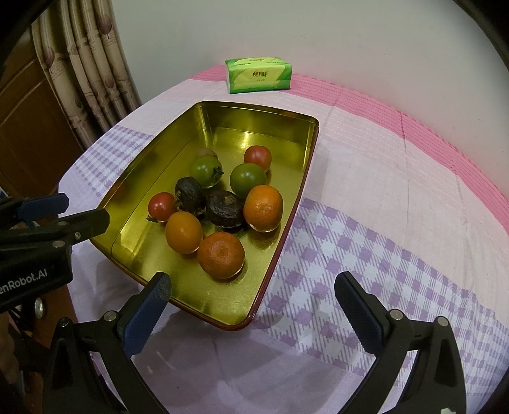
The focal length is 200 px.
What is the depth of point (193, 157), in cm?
24.2
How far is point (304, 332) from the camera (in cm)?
13.5
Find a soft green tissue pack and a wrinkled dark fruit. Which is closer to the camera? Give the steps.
Soft green tissue pack: at (248, 74), depth: about 31.7 cm
Wrinkled dark fruit: at (190, 197), depth: about 16.9 cm
Comparison: 16.9 < 31.7
Closer: wrinkled dark fruit
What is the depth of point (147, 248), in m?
0.177
